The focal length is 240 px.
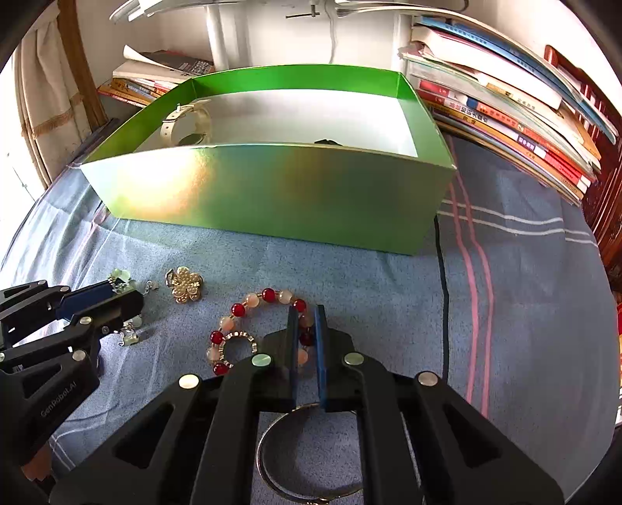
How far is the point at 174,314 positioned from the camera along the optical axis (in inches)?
5.25

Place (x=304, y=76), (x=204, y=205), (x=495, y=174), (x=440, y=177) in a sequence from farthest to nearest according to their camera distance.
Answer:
1. (x=304, y=76)
2. (x=495, y=174)
3. (x=204, y=205)
4. (x=440, y=177)

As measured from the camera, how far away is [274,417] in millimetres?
100

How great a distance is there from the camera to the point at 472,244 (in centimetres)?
15.2

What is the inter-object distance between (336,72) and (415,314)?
0.26 metres

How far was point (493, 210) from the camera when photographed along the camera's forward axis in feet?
0.56

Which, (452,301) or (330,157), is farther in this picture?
(452,301)

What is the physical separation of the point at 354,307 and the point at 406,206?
64 mm

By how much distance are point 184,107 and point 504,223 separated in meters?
0.34

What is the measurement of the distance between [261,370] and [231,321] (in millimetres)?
62

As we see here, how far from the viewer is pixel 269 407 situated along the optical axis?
6.4 centimetres

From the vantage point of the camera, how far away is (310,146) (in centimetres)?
9.8

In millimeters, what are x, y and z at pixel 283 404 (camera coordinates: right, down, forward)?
(-8, 48, 64)

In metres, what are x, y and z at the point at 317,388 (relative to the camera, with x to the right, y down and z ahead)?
(0.005, 0.070, 0.109)

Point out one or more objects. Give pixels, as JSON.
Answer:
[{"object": "black cable", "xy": [445, 303]}, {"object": "small sparkly ring", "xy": [235, 345]}, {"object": "silver bangle", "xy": [307, 455]}]

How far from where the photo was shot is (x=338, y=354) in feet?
0.27

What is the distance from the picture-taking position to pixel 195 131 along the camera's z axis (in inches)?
9.11

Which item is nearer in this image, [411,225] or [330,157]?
[330,157]
